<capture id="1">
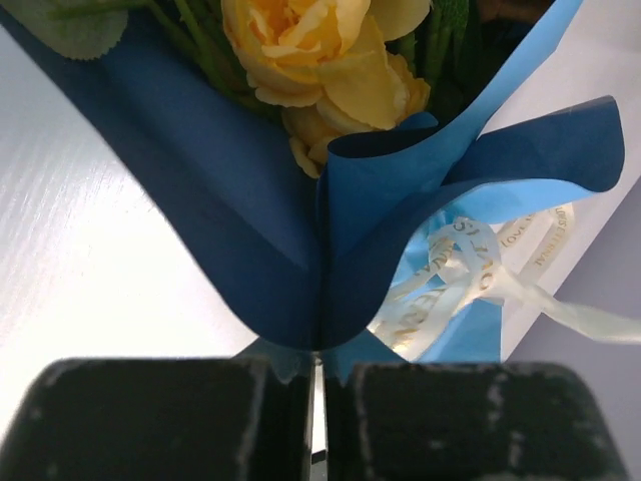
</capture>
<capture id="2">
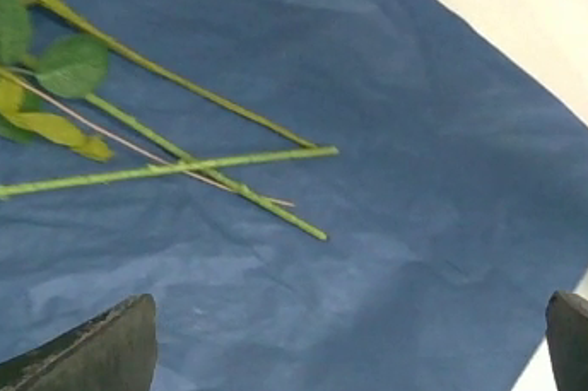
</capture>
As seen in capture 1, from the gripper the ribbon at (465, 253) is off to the right.
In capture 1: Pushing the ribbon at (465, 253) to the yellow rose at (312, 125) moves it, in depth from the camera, closer
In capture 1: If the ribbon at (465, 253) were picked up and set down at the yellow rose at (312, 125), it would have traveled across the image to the left.
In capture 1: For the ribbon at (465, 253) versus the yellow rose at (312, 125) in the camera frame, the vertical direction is down.
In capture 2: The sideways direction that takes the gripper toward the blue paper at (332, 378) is left.
